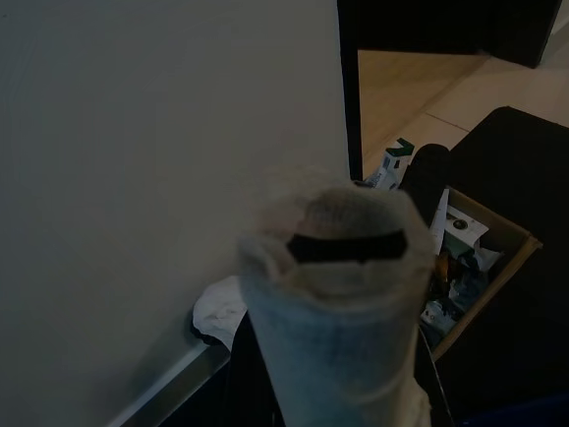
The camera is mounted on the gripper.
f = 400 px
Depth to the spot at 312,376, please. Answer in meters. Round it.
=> 0.11 meters.
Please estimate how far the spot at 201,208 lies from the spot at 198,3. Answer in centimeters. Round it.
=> 23 centimeters.
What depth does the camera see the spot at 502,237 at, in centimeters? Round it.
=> 65 centimeters.
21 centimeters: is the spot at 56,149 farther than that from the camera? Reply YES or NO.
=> YES.
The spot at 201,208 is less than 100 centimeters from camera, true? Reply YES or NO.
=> YES.
